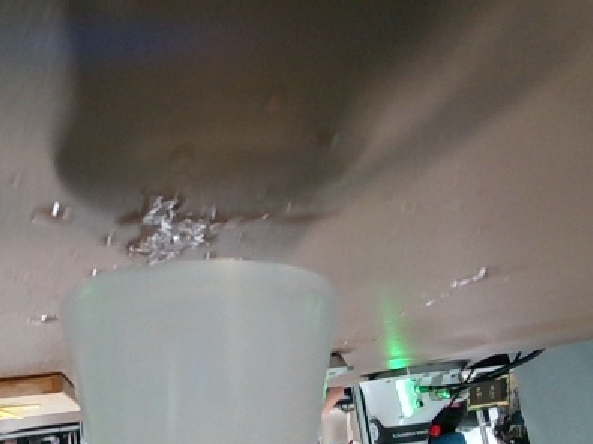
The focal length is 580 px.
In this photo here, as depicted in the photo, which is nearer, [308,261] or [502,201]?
[502,201]

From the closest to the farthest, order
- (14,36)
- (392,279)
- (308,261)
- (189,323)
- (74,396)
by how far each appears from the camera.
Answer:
1. (14,36)
2. (189,323)
3. (308,261)
4. (392,279)
5. (74,396)

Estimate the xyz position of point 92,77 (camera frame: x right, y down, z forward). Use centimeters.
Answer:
(-3.4, -2.4, 9.7)

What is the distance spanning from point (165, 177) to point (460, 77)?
0.225 ft

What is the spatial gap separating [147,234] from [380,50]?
9.8 cm

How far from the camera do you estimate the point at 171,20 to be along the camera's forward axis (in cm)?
8.7

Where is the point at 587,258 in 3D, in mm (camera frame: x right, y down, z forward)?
(157, 21, 324)

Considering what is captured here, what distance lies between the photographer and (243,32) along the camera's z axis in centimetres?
9.3

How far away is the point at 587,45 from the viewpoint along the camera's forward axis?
0.375 feet

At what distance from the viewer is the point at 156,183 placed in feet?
0.463

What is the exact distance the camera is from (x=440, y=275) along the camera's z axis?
30.5 cm

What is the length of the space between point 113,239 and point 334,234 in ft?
0.248

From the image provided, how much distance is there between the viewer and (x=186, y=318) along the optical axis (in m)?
0.110

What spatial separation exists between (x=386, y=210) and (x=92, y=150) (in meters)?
0.099

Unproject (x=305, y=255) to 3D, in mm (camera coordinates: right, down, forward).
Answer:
(3, 13, 226)

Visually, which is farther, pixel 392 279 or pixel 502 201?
pixel 392 279

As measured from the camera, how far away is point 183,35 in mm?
91

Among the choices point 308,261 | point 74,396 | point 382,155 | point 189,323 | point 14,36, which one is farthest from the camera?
point 74,396

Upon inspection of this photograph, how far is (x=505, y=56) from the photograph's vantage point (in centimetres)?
11.3

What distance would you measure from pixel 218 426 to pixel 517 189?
12.7 cm

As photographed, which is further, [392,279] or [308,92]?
[392,279]

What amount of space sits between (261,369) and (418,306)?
310 mm

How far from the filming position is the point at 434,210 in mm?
197
